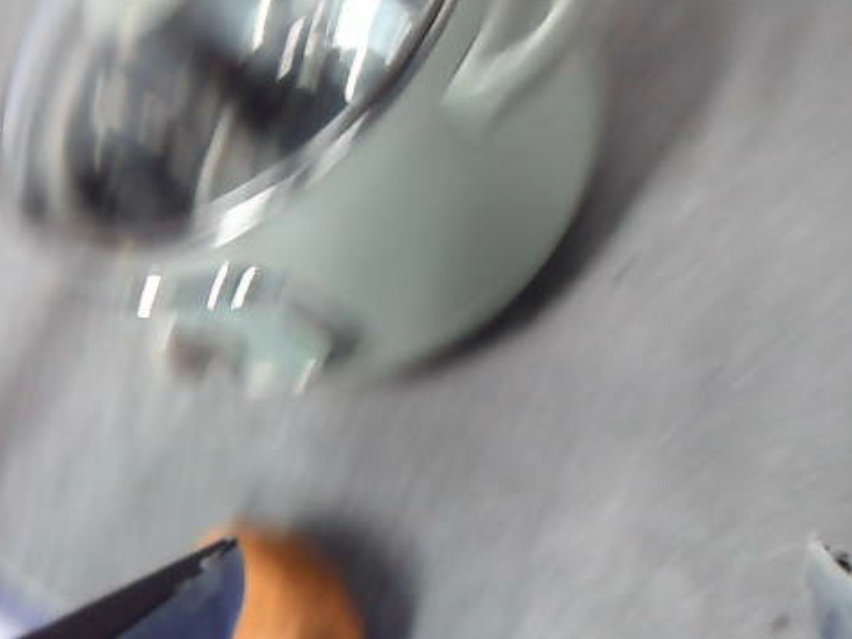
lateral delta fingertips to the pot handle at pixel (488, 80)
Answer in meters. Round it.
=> 0.02 meters left.
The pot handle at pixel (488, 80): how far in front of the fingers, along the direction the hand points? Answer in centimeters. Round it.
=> 18 centimeters.
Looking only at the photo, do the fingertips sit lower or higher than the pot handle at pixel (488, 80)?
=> Lower.
